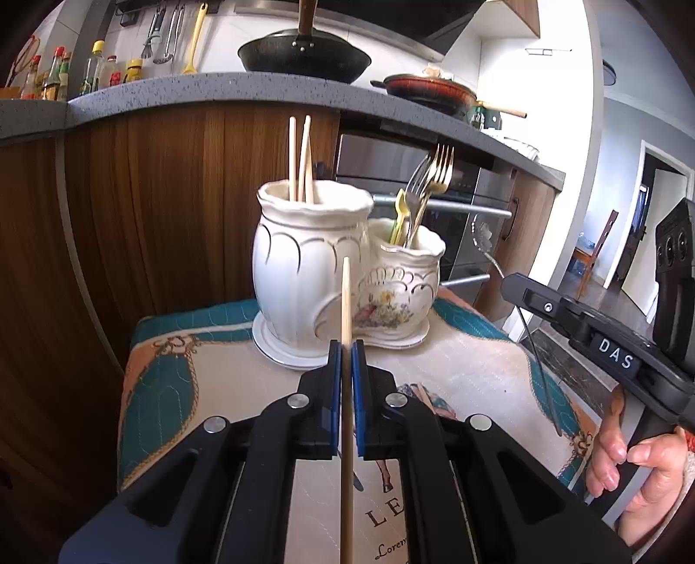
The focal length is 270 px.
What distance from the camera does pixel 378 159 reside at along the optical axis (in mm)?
451

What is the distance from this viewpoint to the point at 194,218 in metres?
0.363

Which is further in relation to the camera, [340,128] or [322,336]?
[340,128]

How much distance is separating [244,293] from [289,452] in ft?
1.482

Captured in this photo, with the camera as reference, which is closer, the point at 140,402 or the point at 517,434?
the point at 140,402

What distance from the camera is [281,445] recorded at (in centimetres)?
5.4

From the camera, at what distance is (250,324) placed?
27.2 cm

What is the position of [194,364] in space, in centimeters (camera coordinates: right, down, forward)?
(-13.6, 7.2, 20.9)

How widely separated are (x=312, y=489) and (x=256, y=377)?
0.110m

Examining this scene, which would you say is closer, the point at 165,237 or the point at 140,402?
the point at 140,402

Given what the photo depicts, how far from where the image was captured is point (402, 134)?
561 millimetres

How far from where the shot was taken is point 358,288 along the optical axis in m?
0.196

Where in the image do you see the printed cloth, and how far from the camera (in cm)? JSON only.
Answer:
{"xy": [469, 369], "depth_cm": 25.7}

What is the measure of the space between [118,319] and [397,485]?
1.691 ft

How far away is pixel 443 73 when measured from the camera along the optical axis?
920mm

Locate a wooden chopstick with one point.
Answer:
[346, 299]

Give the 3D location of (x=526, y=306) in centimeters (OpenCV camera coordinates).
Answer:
(11.7, 1.4, 14.2)

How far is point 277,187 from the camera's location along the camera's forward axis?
0.652 ft

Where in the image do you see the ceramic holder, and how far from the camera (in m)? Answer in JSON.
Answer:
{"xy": [313, 277], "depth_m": 0.174}

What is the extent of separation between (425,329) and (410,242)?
0.095m
